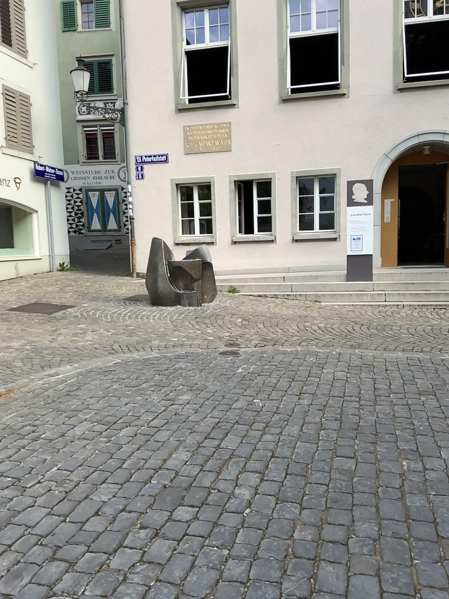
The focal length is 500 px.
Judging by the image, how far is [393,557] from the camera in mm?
2100

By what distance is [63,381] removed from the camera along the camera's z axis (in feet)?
15.3

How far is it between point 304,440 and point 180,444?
0.81 metres

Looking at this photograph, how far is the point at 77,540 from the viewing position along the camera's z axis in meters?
2.24

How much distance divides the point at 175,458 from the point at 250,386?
5.25ft

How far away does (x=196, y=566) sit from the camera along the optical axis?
2.05m

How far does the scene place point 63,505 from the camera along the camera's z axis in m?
2.53

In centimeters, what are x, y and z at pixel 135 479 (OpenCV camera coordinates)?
(-50, 102, 278)

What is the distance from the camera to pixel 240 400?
4.13m

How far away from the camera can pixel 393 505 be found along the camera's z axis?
2.47 meters

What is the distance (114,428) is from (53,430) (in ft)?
1.38

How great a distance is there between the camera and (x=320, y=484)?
268 cm

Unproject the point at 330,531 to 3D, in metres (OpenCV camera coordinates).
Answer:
(0.48, 1.06, 2.27)

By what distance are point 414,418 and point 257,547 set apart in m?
1.90

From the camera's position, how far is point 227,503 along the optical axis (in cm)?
251

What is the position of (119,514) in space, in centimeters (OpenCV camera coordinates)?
(-52, 106, 243)
